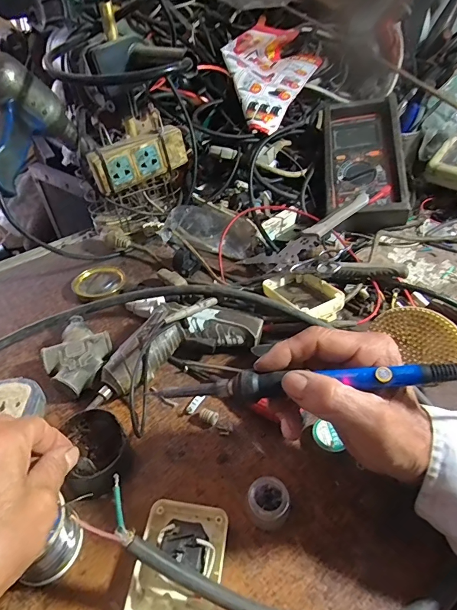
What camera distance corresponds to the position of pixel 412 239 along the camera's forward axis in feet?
1.722

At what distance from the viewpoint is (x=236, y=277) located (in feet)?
1.714

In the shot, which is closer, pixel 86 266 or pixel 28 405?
pixel 28 405

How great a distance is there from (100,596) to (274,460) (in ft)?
0.527

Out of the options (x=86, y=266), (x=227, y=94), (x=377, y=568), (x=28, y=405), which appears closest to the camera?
(x=377, y=568)

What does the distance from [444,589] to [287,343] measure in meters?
0.203

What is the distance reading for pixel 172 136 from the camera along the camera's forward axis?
1.747ft

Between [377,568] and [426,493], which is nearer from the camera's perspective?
[426,493]

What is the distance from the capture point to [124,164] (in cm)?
51.7

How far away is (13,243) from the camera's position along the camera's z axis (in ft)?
5.562

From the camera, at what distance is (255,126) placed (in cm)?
58.5

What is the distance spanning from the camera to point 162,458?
0.340 m

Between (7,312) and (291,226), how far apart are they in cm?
40.3

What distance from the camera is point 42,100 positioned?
44.5cm

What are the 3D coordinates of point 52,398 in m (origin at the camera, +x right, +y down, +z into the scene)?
(-0.177, 0.095, 0.385)

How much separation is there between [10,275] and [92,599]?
428 millimetres

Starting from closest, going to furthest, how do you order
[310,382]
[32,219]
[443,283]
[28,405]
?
[310,382] < [28,405] < [443,283] < [32,219]

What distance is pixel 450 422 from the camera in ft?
0.842

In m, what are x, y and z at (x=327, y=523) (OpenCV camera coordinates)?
(0.078, 0.171, 0.298)

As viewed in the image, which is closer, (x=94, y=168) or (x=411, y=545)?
(x=411, y=545)

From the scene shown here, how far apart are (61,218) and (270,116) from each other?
727mm

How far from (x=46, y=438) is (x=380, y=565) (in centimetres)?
25.8

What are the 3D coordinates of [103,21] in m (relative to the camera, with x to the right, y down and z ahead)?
(-0.150, -0.340, 0.458)
